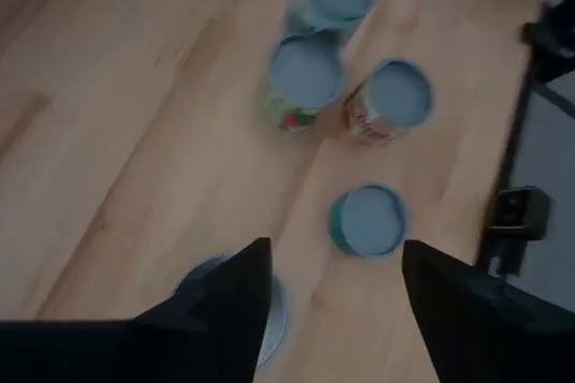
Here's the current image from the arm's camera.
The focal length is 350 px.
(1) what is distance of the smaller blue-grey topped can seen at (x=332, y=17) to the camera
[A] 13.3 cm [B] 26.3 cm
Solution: B
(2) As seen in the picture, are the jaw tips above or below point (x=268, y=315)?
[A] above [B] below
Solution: A
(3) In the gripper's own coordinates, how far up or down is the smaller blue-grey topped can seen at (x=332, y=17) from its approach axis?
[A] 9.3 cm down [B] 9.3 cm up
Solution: B
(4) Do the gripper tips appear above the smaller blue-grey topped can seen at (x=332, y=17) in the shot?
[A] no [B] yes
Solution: A
